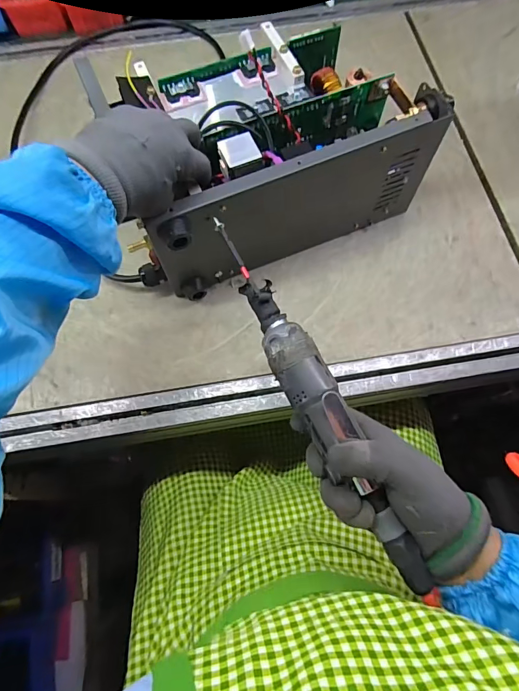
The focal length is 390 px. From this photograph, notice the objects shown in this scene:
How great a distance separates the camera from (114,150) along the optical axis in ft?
0.948

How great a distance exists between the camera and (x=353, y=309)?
0.479 metres

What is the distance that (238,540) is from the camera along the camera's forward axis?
1.524 ft

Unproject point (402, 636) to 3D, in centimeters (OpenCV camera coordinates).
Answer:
(8.6, 17.5, 23.6)

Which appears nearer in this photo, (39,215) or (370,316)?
(39,215)

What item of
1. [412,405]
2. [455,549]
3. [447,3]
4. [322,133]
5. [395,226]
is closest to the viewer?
[455,549]

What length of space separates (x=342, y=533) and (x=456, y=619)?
0.681 ft

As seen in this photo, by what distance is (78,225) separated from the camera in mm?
245

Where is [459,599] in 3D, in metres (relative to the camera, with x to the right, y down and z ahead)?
(0.146, 0.186, 0.286)

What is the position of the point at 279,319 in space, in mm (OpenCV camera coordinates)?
(16, -22, 331)

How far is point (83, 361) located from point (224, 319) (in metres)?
0.174

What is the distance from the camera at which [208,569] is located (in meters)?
0.439

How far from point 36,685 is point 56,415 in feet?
1.678

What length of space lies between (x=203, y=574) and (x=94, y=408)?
222 millimetres

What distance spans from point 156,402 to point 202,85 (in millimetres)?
357

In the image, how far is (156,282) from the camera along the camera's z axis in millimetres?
474

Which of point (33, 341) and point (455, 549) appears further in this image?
point (455, 549)

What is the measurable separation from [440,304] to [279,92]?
312 millimetres

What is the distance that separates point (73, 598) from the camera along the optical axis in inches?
28.59

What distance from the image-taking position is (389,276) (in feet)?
1.623

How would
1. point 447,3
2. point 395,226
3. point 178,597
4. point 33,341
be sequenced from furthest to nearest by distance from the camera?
1. point 447,3
2. point 395,226
3. point 178,597
4. point 33,341

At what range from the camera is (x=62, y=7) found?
25.20 inches

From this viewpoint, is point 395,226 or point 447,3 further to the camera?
point 447,3
